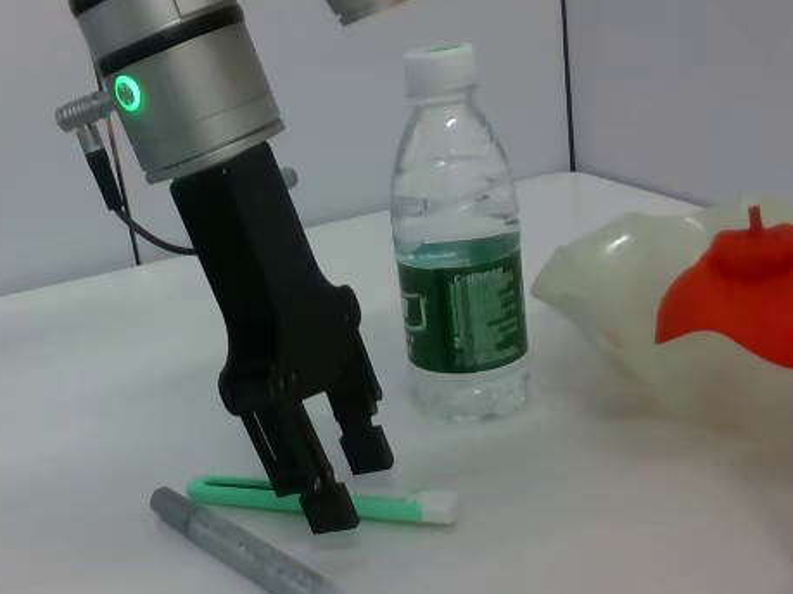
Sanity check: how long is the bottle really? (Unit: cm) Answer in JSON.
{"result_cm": 17.9}

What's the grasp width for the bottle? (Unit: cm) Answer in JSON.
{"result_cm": 5.8}

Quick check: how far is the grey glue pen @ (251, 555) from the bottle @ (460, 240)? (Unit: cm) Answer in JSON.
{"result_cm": 17.2}

